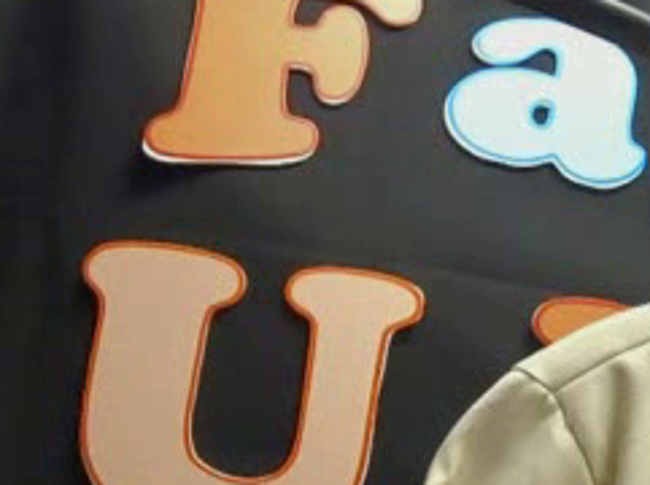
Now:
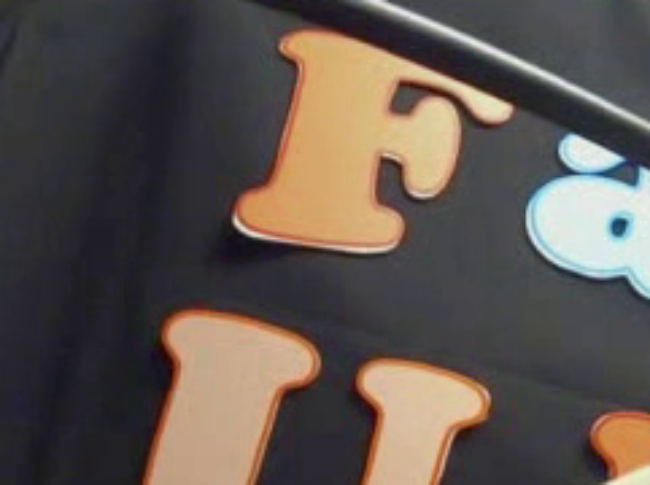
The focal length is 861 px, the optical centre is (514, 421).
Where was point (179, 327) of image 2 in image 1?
[100, 262]
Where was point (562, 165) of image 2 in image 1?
[476, 59]
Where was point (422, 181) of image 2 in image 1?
[333, 88]
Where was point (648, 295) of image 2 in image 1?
[576, 179]
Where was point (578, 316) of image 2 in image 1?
[506, 207]
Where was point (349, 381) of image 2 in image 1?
[278, 294]
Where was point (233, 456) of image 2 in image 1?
[168, 386]
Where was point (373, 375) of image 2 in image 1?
[302, 286]
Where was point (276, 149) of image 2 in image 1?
[182, 74]
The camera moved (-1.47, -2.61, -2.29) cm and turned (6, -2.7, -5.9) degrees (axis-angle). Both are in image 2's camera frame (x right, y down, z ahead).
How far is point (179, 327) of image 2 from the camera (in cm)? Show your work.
In image 1: (100, 262)
Lens distortion: too large to triangulate
Depth ≈ 80.2 cm
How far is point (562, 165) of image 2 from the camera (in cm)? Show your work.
In image 1: (476, 59)
Lens distortion: too large to triangulate
Depth ≈ 93.8 cm
